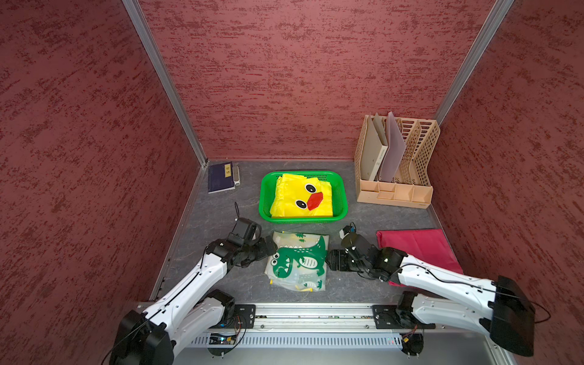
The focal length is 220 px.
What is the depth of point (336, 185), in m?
1.024
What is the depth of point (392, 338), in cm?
72.0
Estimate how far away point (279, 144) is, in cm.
118.6
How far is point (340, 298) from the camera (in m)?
0.796
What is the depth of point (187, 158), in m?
1.117
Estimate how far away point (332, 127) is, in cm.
110.5
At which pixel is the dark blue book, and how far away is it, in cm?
(220, 177), 114.3 cm
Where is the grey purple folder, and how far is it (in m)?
(396, 146), 0.952 m
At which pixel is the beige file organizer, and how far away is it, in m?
(393, 159), 1.020 m
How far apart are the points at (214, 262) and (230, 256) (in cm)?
3.9
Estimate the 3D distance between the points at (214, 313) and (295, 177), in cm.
62.9
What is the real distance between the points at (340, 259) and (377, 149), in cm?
45.9
